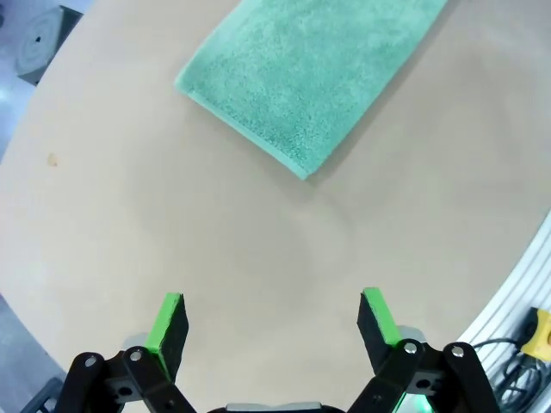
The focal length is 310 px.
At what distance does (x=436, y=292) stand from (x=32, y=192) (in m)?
0.50

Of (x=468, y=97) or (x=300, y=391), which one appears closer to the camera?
(x=468, y=97)

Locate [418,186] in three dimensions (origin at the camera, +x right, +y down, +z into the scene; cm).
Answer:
(13.8, -2.4, 27.8)

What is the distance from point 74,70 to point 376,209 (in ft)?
1.26

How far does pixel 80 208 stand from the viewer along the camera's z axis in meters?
0.31

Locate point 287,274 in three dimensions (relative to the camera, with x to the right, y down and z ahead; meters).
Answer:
(0.012, 0.060, 0.297)

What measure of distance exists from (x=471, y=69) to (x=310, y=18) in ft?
0.58

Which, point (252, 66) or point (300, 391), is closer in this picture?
point (252, 66)

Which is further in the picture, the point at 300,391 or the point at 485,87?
the point at 300,391

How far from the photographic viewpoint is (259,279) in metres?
0.30

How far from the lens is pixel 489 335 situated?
41.1 cm

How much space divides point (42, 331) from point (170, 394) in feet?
1.39

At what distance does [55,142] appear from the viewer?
1.018 ft

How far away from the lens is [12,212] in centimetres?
32.7

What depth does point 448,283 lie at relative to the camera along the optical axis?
0.28 meters

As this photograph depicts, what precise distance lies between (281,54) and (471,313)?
337 millimetres

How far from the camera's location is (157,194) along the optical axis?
0.993 feet

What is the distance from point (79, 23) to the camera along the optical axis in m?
0.29

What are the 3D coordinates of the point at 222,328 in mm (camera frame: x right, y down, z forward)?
(-55, 123, 309)

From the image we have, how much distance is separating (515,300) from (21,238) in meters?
0.77

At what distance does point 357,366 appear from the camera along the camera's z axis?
29.9cm
